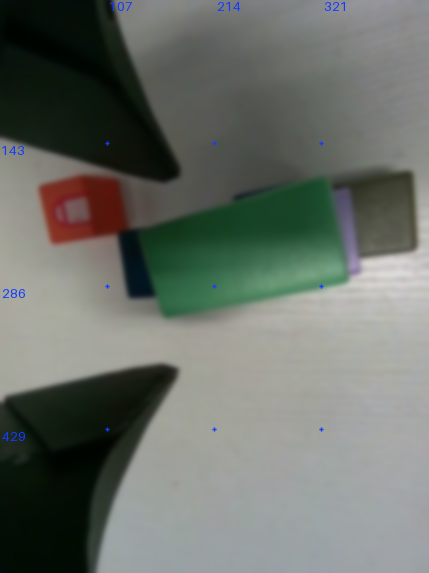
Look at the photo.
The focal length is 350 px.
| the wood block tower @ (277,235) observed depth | 9.6 centimetres |
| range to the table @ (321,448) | 18.6 centimetres |
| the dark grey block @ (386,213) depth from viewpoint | 12.6 centimetres |
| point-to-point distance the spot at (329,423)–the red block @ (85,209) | 16.3 centimetres |
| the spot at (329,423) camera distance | 18.1 centimetres |
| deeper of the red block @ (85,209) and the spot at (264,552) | The spot at (264,552) |
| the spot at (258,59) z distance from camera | 15.6 centimetres |
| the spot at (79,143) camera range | 11.3 centimetres |
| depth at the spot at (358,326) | 16.6 centimetres |
